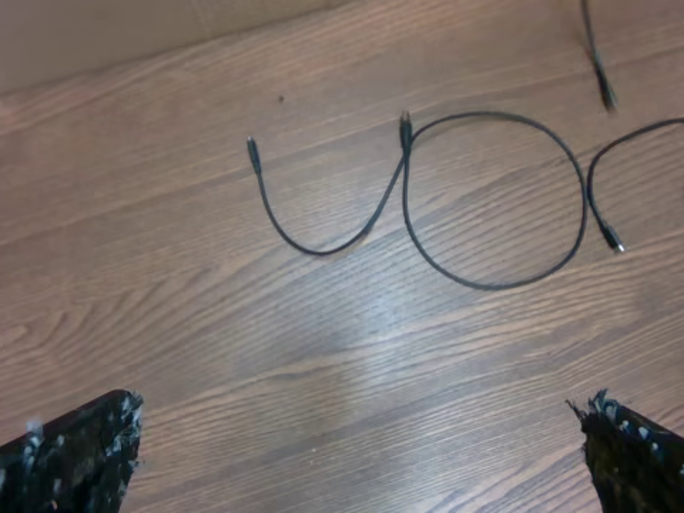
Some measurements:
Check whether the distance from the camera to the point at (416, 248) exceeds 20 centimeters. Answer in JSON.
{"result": true}
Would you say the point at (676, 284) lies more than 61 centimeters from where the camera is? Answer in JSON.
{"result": false}
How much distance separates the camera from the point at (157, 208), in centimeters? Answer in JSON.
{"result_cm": 50.1}
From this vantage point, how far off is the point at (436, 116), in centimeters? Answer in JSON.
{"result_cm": 51.7}
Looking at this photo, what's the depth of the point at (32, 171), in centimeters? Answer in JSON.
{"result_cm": 51.3}
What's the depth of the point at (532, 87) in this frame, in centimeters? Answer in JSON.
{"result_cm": 52.2}
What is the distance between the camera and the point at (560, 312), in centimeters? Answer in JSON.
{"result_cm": 46.8}
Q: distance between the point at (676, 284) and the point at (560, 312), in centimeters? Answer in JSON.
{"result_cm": 13.3}
